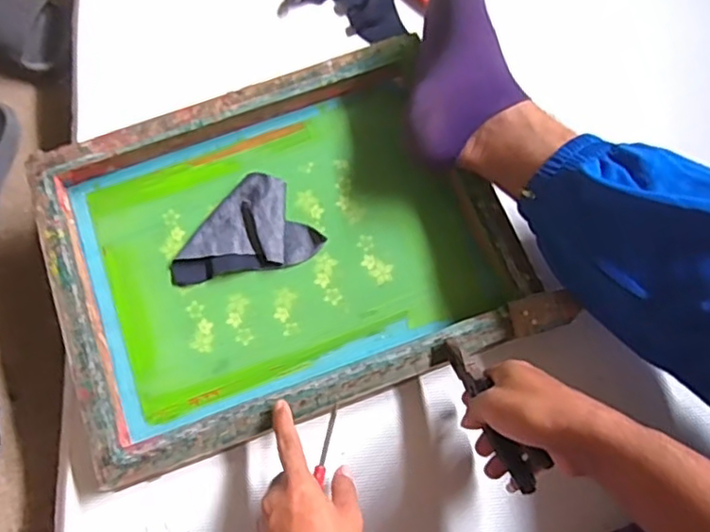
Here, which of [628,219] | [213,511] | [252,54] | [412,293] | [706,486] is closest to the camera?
[706,486]

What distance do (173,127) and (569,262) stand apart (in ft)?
1.41

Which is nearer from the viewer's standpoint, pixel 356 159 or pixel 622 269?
pixel 622 269

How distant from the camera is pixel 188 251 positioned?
65.9cm

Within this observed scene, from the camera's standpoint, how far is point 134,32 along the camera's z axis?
2.464 ft

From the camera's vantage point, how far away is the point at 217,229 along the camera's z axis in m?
0.67

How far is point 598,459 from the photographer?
442 mm

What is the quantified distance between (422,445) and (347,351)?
0.12 m

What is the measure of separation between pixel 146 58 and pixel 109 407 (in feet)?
1.38

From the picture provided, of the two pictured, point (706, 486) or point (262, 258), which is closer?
point (706, 486)

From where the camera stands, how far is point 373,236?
2.212 ft

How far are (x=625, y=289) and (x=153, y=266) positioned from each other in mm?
462

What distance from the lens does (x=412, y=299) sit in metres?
0.65

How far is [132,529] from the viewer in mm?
585

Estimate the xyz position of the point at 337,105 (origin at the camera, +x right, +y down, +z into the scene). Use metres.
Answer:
(-0.020, -0.184, 0.716)

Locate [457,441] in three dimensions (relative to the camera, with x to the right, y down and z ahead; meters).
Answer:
(0.098, 0.170, 0.611)

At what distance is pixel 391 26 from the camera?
75.3 centimetres

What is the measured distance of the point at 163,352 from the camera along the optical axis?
641 mm

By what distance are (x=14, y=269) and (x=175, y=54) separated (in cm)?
32.7

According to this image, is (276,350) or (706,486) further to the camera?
(276,350)

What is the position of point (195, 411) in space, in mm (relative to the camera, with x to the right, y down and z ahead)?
(-159, 146, 619)

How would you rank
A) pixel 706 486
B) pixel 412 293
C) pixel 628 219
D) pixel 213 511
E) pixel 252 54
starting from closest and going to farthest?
pixel 706 486, pixel 628 219, pixel 213 511, pixel 412 293, pixel 252 54

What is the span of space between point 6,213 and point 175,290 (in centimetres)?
27.0
